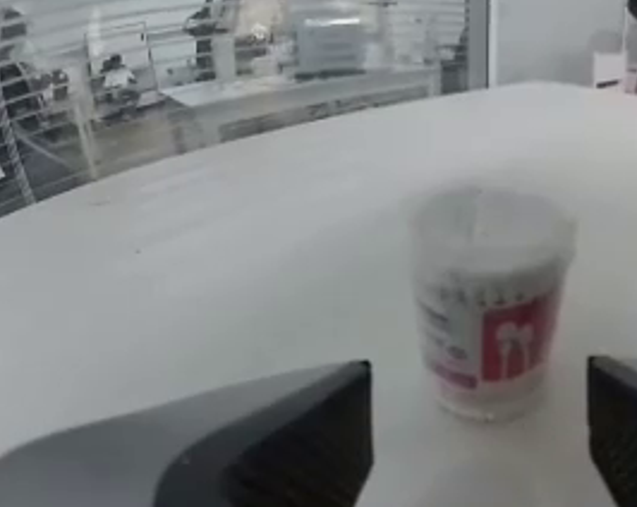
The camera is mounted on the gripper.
Query: Can you tell how far the spot at <575, 379> is from the camera? Answer in a sentence.
Result: From the lens, the spot at <575, 379> is about 12.1 centimetres away.
Query: Could you figure out which of the spot at <506, 443> and the spot at <307, 264> is farther away? Answer in a sentence.
Result: Looking at the spot at <506, 443> and the spot at <307, 264>, the one further back is the spot at <307, 264>.
Query: Looking at this photo, what's the depth of the spot at <233, 194>? Answer in a sentence.
Result: The depth of the spot at <233, 194> is 36.5 centimetres.
Query: What's the depth to the spot at <322, 3>? Answer in a sentence.
Result: Relative to the camera, the spot at <322, 3> sits at a depth of 52.8 centimetres.
Query: What's the camera's distance to the spot at <389, 202>? Answer in a sentence.
Result: In camera coordinates, the spot at <389, 202> has a depth of 29.7 centimetres.
Query: please estimate depth for the spot at <195, 326>
Answer in a sentence.
Result: The z-distance from the camera to the spot at <195, 326> is 21.1 centimetres.
